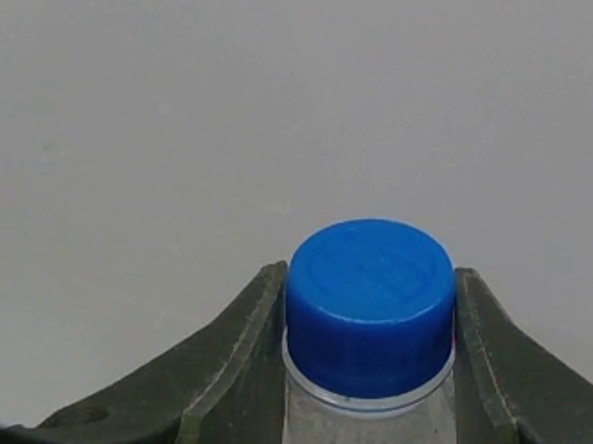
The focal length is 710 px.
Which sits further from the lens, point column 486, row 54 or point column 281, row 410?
point column 486, row 54
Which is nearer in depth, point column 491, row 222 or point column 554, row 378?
point column 554, row 378
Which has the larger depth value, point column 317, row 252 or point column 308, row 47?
point column 308, row 47
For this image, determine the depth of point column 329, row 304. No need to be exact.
5 inches
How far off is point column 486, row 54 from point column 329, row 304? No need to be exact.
8 inches
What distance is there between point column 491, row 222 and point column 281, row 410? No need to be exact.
9 inches
